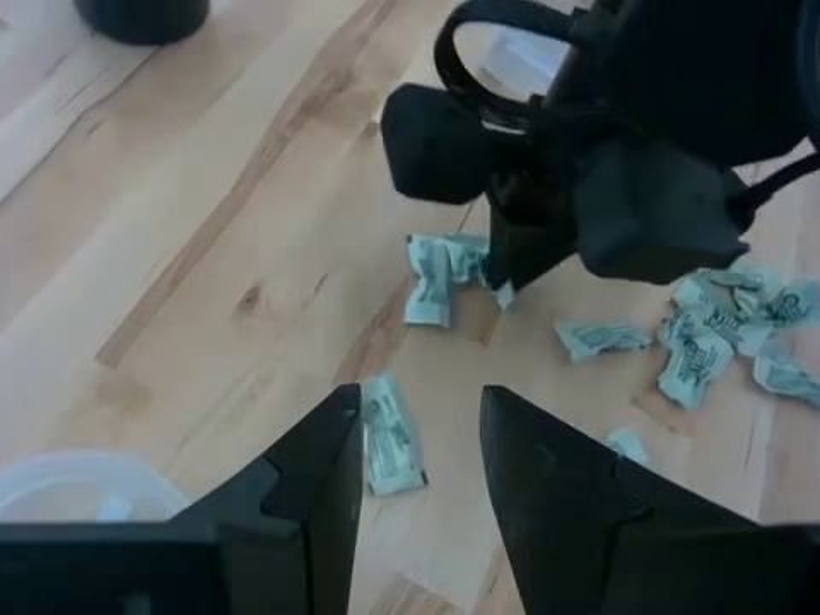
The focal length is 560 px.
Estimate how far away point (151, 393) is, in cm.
27.0
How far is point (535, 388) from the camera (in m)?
0.310
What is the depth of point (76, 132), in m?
0.322
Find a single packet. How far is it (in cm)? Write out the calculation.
Pixel: (390, 434)
Edges: (375, 376), (399, 493)
Span in the image = sqrt((399 - 375)**2 + (493 - 376)**2) = 119 px
True span ~ 6.0 cm
Depth = focal length * true span / span in the image = 560 * 6.0 / 119 = 28.2 cm
